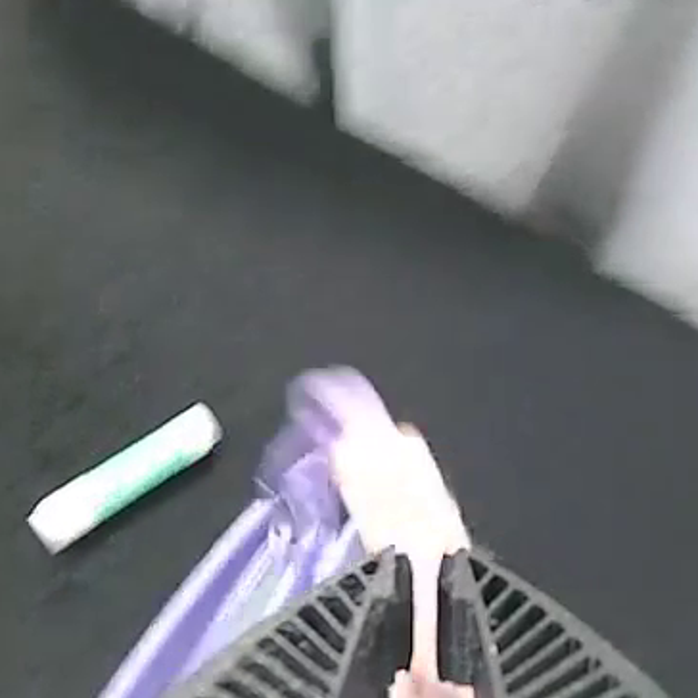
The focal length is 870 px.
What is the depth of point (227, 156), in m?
0.538
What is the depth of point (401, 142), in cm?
57.4
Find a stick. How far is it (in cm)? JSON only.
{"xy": [127, 480], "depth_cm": 40.7}
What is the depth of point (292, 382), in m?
0.459
